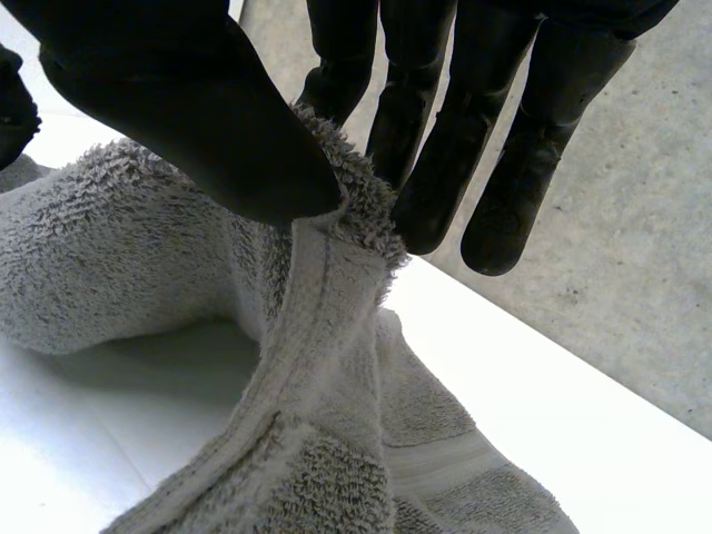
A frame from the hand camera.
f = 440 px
camera to the spot at pixel <553, 457> distance pls
(in mm)
415
Let me know the depth of the spot at pixel <616, 239>. (in mm)
567
Which of these two is further from the camera: the spot at pixel <451, 288>, the spot at pixel <664, 428>?
spot at pixel <451, 288>
What's the distance to the spot at pixel <678, 37> from the camera position, in mm?
501
Please report the distance between the lens and the spot at pixel <688, 290>. (in mm)
531
Checking: how far is the spot at pixel <705, 364> from my camera right now, in mm?
531
Length of the straight line joining the spot at pixel <553, 457> and the spot at pixel <616, 239>, in mm?
305
